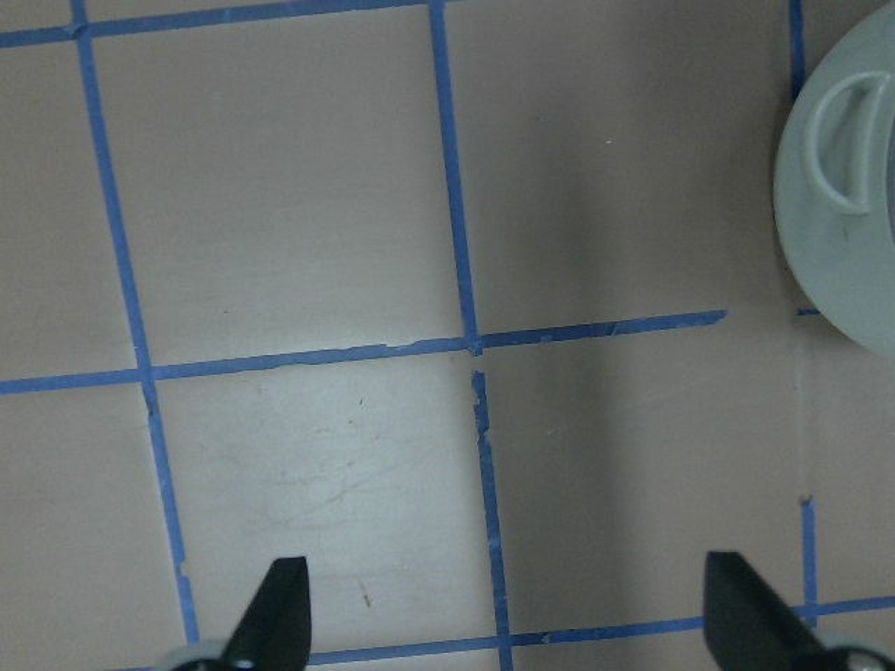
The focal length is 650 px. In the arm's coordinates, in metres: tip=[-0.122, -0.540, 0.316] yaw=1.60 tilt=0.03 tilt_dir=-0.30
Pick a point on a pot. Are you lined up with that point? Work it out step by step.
Pot: pixel (848, 245)
Where the gripper would land: (472, 359)
Gap right in the image: about 0.234 m
Gap up in the image: about 0.081 m
Image right, in the arm's axes = (cos(yaw), sin(yaw)) = (cos(1.60), sin(1.60)) = (-0.029, 1.000)
Image up, in the arm's axes = (-sin(yaw), cos(yaw)) = (-1.000, -0.029)
Move = gap right * image right + gap up * image up = 0.234 * (-0.029, 1.000) + 0.081 * (-1.000, -0.029) = (-0.088, 0.232) m
Goal = tip + move = (-0.122, -0.540) + (-0.088, 0.232) = (-0.210, -0.308) m
Distance to move = sqrt((-0.088)^2 + 0.232^2) = 0.248 m
Lined up (within 0.02 m)? 0.248 >= 0.02, so no
